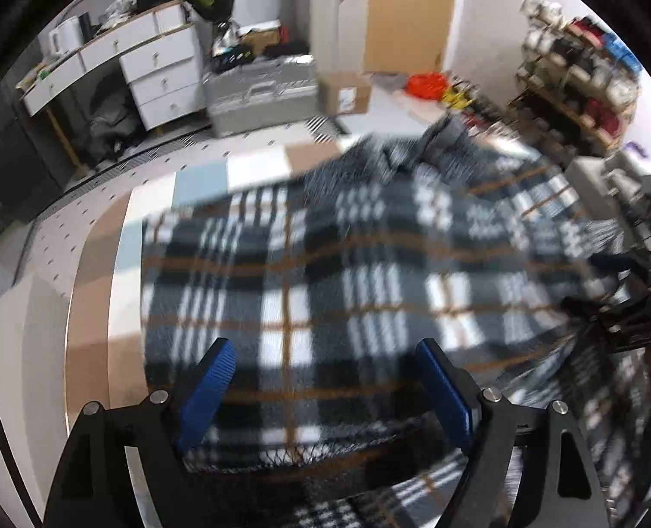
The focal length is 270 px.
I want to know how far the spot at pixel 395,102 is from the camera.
51.5 inches

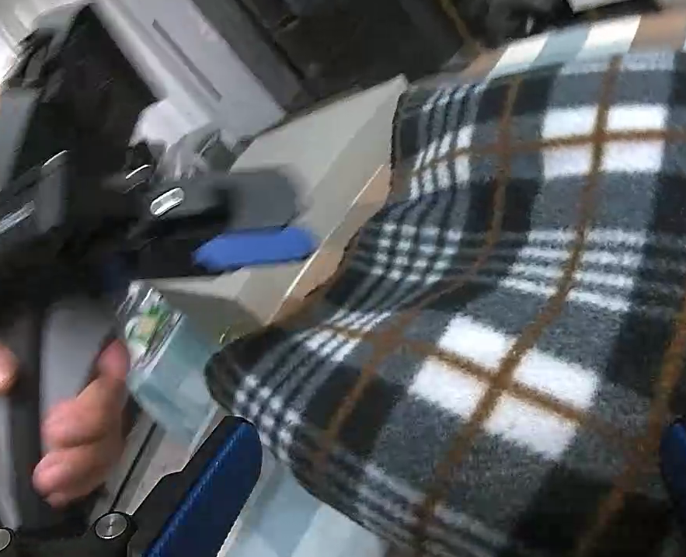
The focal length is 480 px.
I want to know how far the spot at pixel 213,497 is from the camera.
3.7 inches

